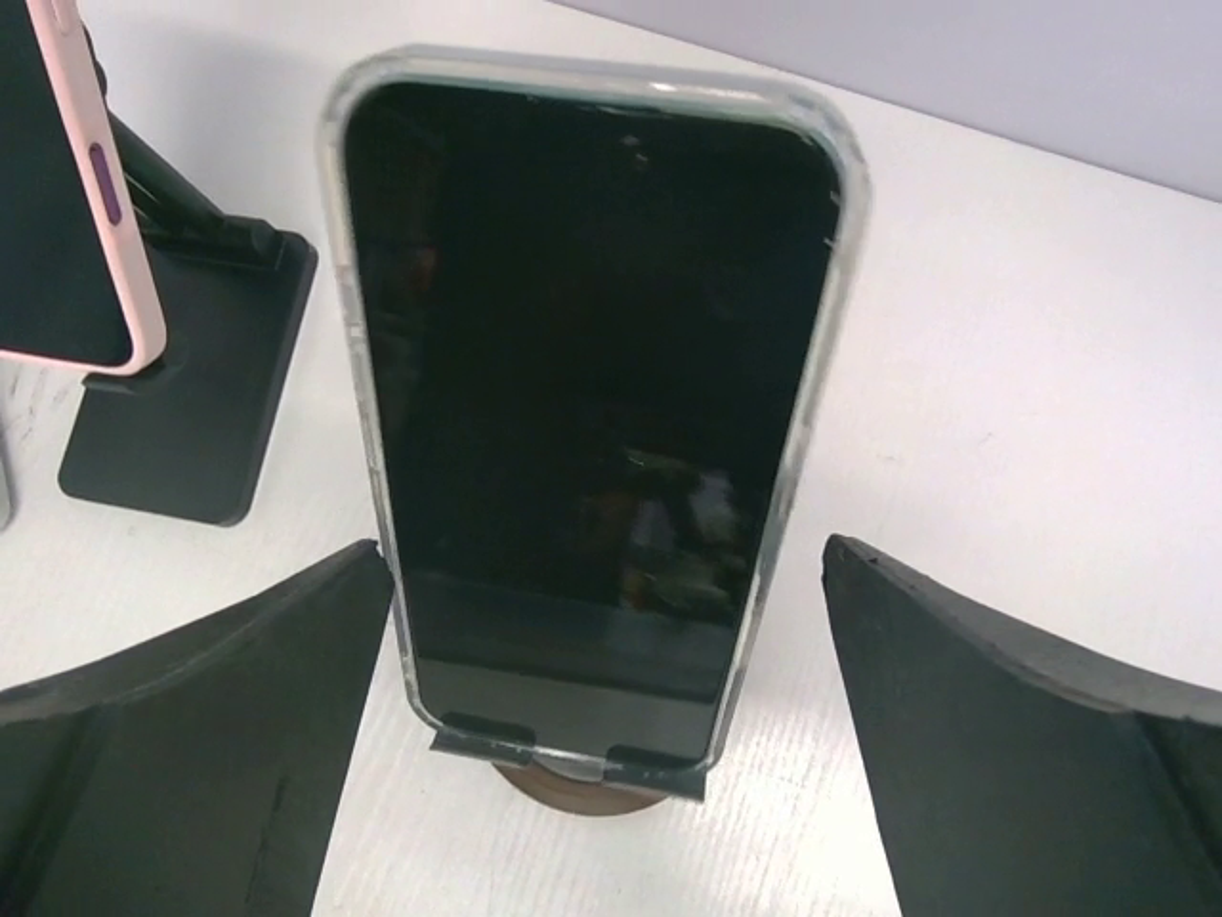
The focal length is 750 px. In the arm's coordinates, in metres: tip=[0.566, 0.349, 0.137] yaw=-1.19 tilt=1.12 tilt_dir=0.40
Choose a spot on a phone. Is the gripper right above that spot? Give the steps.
Phone: pixel (592, 297)
Spot straight below the gripper: (606, 556)
Offset right in the image ≈ 0.001 m
Offset up in the image ≈ 0.029 m
Image right, in the arm's axes = (cos(yaw), sin(yaw)) = (cos(-1.19), sin(-1.19)) = (0.372, -0.928)
Image up, in the arm's axes = (-sin(yaw), cos(yaw)) = (0.928, 0.372)
Move = offset right × image right + offset up × image up = 0.001 × (0.372, -0.928) + 0.029 × (0.928, 0.372) = (0.027, 0.010) m
Goal = tip + move = (0.566, 0.349) + (0.027, 0.010) = (0.593, 0.359) m
Length of the move = √(0.027² + 0.010²) = 0.029 m
Lined up (within 0.02 m)? 0.029 ≥ 0.02, so no
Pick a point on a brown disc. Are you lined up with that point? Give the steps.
Brown disc: pixel (575, 797)
Spot straight below the gripper: (606, 556)
Offset right in the image ≈ -0.016 m
Offset up in the image ≈ -0.067 m
Image right, in the arm's axes = (cos(yaw), sin(yaw)) = (cos(-1.19), sin(-1.19)) = (0.372, -0.928)
Image up, in the arm's axes = (-sin(yaw), cos(yaw)) = (0.928, 0.372)
Move = offset right × image right + offset up × image up = -0.016 × (0.372, -0.928) + (-0.067) × (0.928, 0.372) = (-0.068, -0.010) m
Goal = tip + move = (0.566, 0.349) + (-0.068, -0.010) = (0.498, 0.339) m
Length of the move = √((-0.068)² + (-0.010)²) = 0.069 m
Lined up (within 0.02 m)? 0.069 ≥ 0.02, so no
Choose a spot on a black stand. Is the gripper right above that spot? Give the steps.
Black stand: pixel (167, 440)
Spot straight below the gripper: (606, 556)
Offset right in the image ≈ -0.166 m
Offset up in the image ≈ 0.054 m
Image right, in the arm's axes = (cos(yaw), sin(yaw)) = (cos(-1.19), sin(-1.19)) = (0.372, -0.928)
Image up, in the arm's axes = (-sin(yaw), cos(yaw)) = (0.928, 0.372)
Move = offset right × image right + offset up × image up = -0.166 × (0.372, -0.928) + 0.054 × (0.928, 0.372) = (-0.012, 0.174) m
Goal = tip + move = (0.566, 0.349) + (-0.012, 0.174) = (0.554, 0.523) m
Length of the move = √((-0.012)² + 0.174²) = 0.174 m
Lined up (within 0.02 m)? 0.174 ≥ 0.02, so no
